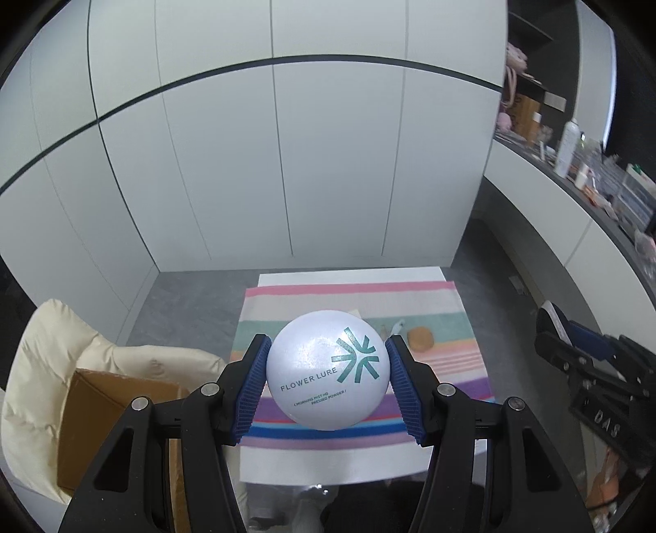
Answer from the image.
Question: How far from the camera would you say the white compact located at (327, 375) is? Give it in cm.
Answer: Approximately 10.0 cm.

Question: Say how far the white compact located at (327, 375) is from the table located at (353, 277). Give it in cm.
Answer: Somewhere around 60.8 cm.

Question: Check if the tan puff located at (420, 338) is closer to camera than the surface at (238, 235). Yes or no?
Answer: Yes

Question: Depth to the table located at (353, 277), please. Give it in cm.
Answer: It's roughly 70.2 cm from the lens.

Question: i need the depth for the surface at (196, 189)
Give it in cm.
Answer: The camera is 99.2 cm from the surface at (196, 189).

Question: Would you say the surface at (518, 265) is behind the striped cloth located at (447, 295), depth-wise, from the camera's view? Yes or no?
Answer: Yes

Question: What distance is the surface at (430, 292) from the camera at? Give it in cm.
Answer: 65.9 cm, roughly.

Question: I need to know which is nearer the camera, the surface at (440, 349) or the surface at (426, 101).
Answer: That's the surface at (440, 349).

